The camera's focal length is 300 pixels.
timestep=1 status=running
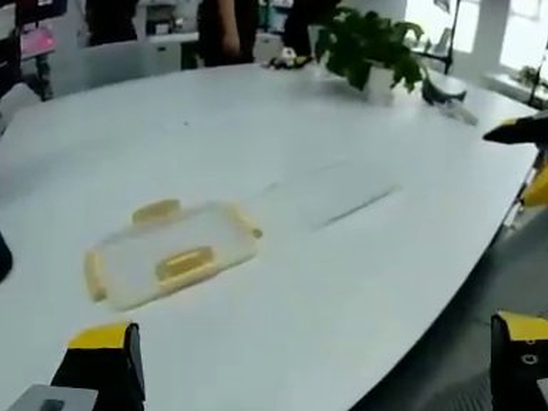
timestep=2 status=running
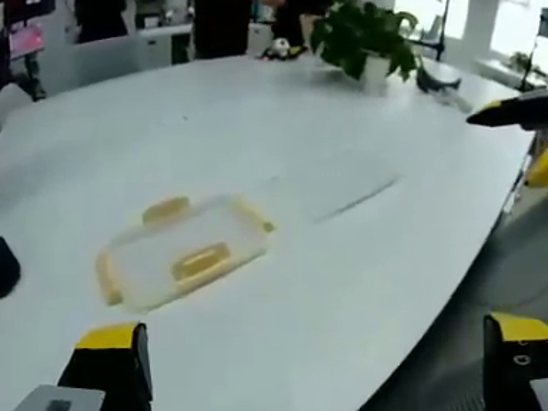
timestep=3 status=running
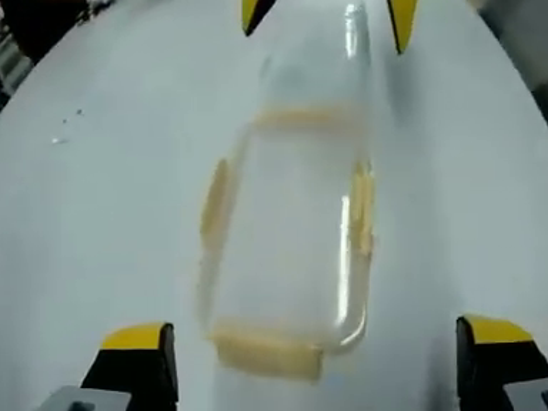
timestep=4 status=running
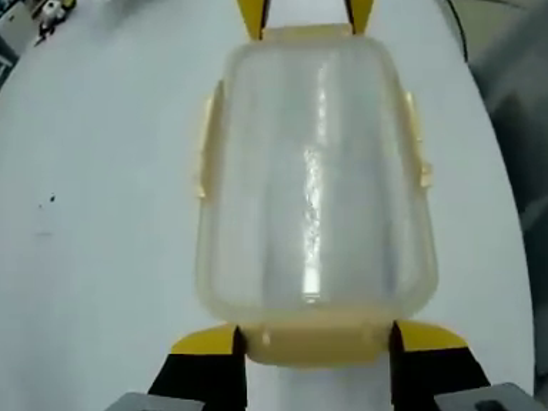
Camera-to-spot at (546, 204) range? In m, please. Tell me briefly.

Maybe 0.23 m.

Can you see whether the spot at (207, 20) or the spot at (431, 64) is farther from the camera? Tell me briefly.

The spot at (207, 20).

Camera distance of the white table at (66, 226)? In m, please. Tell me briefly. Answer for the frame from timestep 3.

Looks like 0.27 m.

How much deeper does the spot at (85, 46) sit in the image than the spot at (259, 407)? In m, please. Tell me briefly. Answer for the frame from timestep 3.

It's 0.42 m deeper.

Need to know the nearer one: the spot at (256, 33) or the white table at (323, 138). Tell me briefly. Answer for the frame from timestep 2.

the white table at (323, 138)

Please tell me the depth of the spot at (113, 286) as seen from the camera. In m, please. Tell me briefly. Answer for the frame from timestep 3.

Looks like 0.22 m.

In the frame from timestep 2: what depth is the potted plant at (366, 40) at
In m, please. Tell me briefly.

The camera is 0.74 m from the potted plant at (366, 40).

